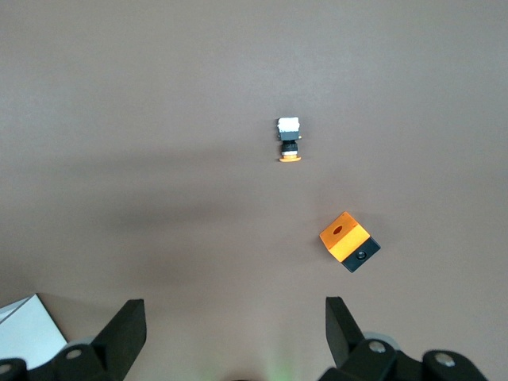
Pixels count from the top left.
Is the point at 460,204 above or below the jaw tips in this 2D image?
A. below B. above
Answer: B.
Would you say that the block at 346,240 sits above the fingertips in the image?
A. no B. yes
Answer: B.
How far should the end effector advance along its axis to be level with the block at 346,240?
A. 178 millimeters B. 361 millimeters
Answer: B.
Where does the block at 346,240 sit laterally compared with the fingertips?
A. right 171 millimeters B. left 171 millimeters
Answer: A.
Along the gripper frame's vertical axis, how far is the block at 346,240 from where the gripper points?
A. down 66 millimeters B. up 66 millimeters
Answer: A.
